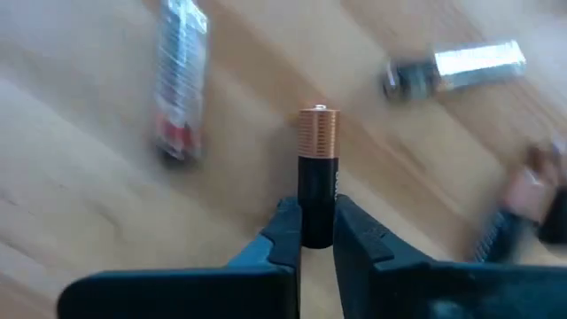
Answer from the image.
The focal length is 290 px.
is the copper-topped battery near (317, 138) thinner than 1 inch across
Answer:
Yep.
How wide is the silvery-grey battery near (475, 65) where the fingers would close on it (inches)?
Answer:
0.6 inches.
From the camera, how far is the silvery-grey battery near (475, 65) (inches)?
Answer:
4.7 inches.
